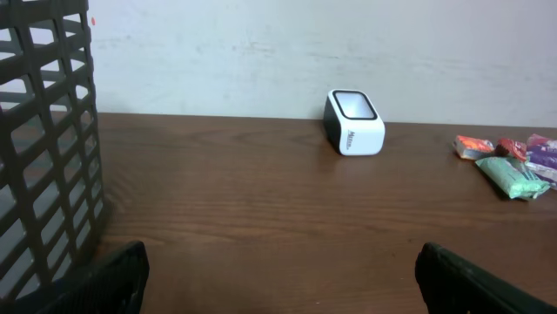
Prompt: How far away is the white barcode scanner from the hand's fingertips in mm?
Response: 436 millimeters away.

